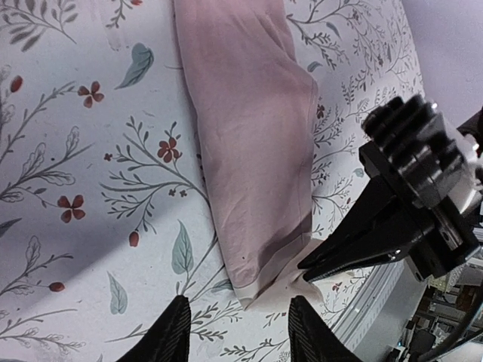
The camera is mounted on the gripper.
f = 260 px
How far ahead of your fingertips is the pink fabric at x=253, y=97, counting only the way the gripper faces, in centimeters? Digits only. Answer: 9.6
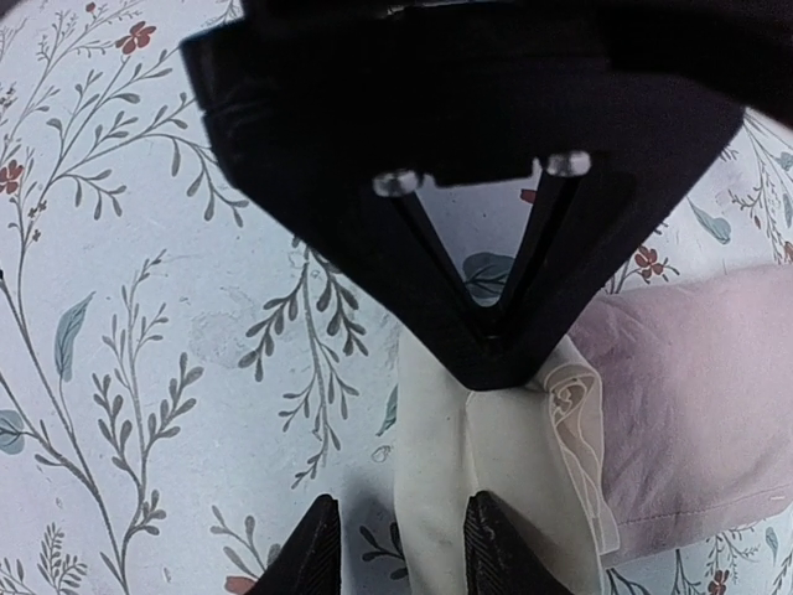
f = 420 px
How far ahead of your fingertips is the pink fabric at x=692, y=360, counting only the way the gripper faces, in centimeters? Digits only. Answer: 4.2
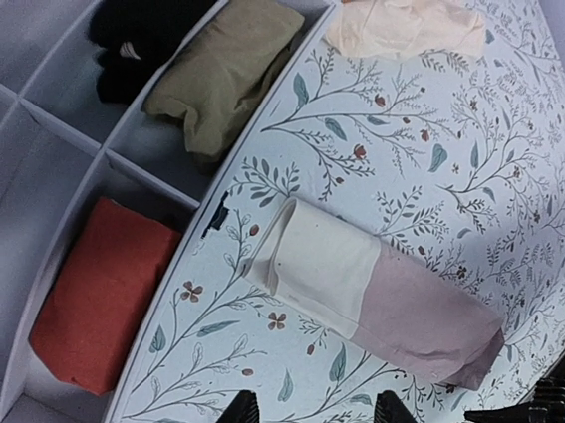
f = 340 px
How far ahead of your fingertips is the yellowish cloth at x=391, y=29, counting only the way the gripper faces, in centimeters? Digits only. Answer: 21.5
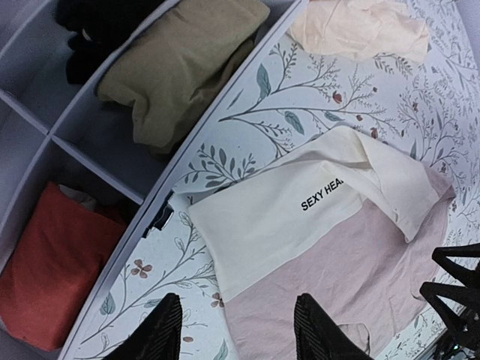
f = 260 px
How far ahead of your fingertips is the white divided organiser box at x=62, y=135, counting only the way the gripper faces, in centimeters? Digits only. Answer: 4.4
